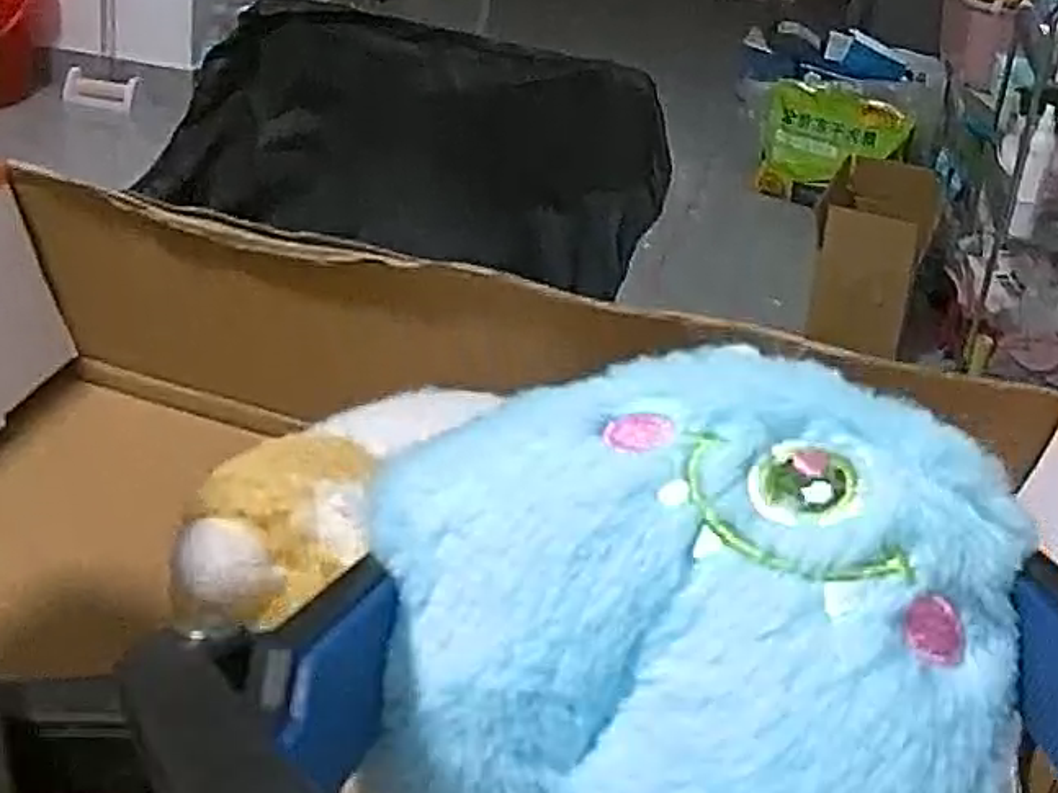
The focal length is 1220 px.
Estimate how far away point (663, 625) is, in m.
0.123
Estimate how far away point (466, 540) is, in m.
0.129
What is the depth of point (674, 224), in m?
2.566
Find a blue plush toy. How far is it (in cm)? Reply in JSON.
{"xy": [708, 612], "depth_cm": 12.3}
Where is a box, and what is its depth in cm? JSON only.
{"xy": [414, 293], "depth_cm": 32.6}
